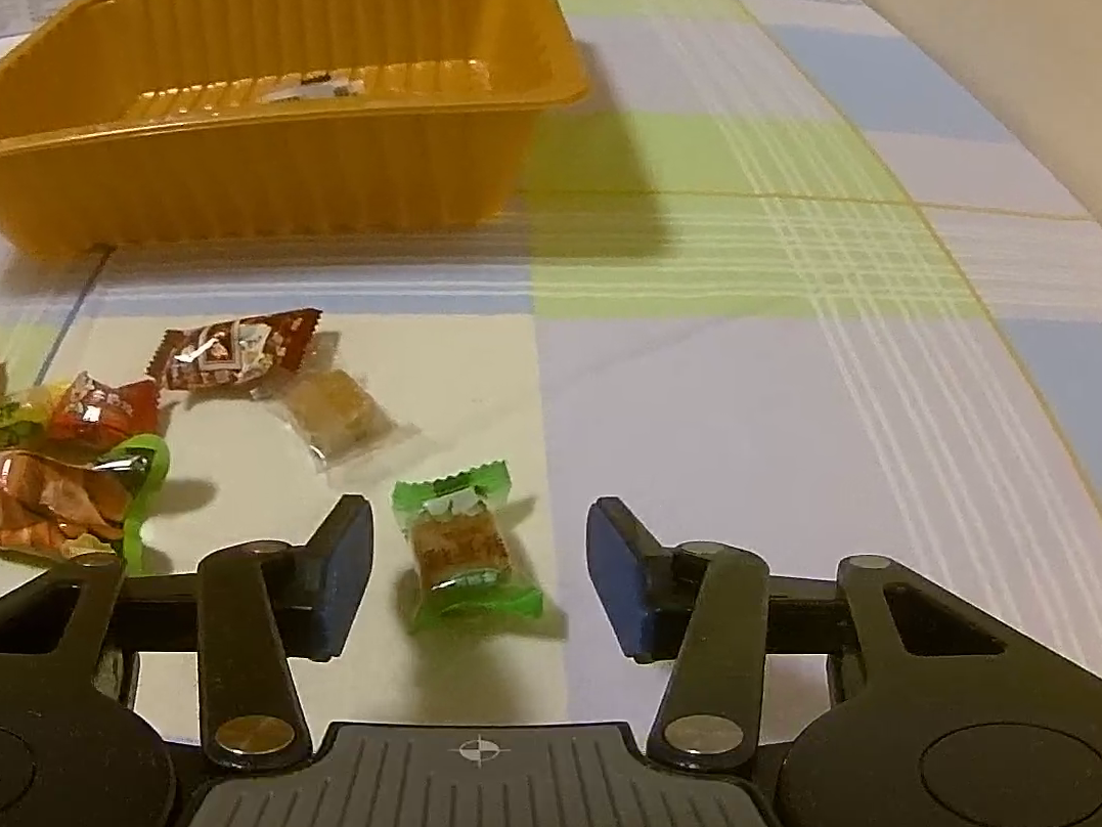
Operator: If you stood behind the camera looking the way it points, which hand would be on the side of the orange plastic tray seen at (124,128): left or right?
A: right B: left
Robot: B
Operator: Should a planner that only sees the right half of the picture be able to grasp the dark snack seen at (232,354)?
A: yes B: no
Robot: B
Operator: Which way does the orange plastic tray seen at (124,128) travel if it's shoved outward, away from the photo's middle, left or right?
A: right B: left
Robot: B
